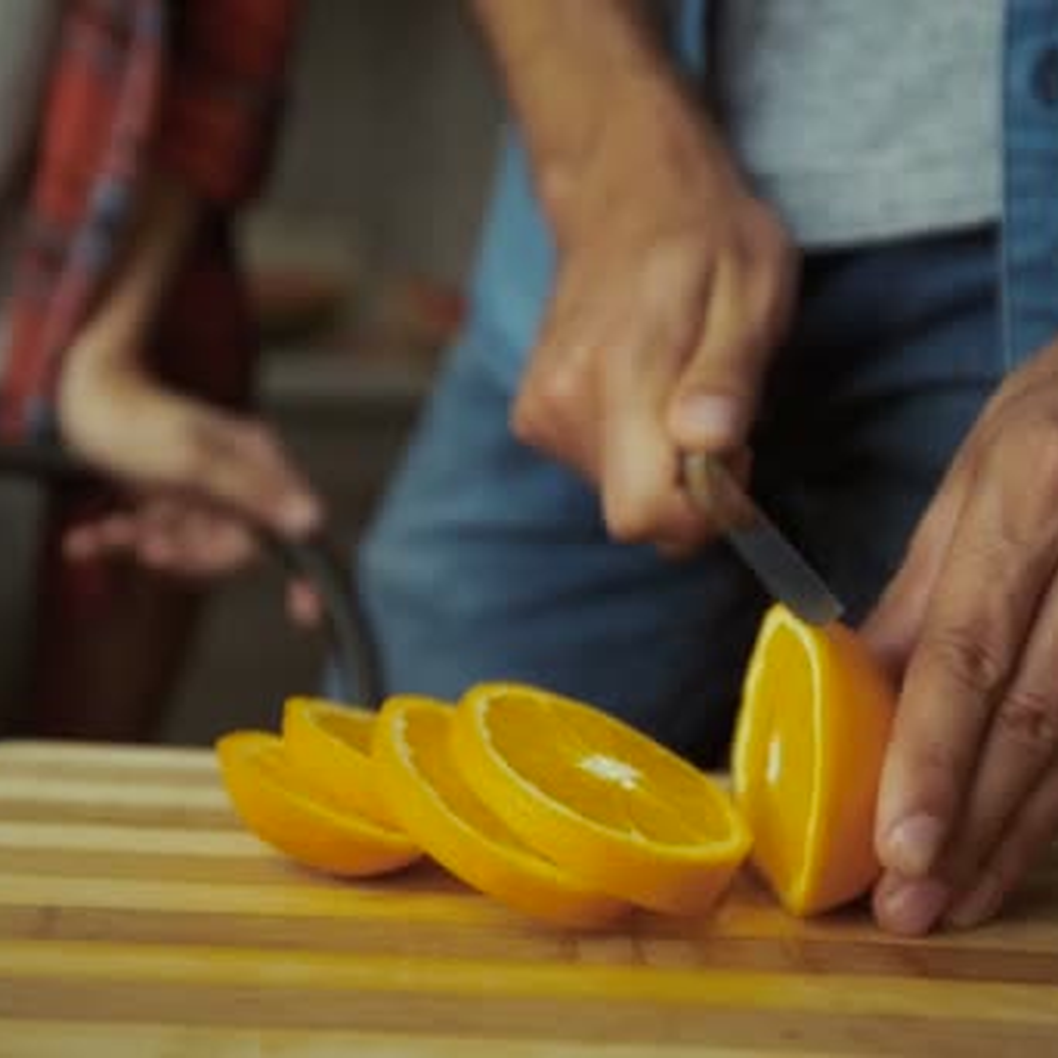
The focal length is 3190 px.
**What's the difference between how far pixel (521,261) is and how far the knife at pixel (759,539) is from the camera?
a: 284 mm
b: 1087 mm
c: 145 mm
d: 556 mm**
a

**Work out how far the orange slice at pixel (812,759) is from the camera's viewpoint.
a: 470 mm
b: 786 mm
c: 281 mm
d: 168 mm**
b

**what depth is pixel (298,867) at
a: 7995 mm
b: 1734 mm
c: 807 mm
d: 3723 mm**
c

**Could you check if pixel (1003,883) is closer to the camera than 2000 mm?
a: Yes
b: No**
a

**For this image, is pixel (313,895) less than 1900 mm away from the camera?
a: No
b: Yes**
b

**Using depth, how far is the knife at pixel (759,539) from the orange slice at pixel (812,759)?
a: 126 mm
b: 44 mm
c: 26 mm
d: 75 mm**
d

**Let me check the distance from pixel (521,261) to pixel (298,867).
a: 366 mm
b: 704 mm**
a

